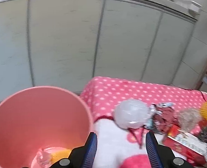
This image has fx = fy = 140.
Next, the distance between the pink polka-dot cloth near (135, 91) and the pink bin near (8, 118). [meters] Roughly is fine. roughly 0.32 m
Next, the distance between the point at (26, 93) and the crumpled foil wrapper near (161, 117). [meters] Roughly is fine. roughly 0.30 m
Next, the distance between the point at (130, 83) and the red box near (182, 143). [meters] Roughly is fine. roughly 0.21 m
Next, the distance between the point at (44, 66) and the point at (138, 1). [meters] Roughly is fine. roughly 0.66 m
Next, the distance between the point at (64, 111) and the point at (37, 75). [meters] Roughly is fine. roughly 0.57 m
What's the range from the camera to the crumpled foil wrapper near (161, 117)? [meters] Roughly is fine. roughly 0.23 m
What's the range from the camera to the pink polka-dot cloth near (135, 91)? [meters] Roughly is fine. roughly 0.35 m
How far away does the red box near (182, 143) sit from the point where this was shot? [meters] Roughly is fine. roughly 0.21 m
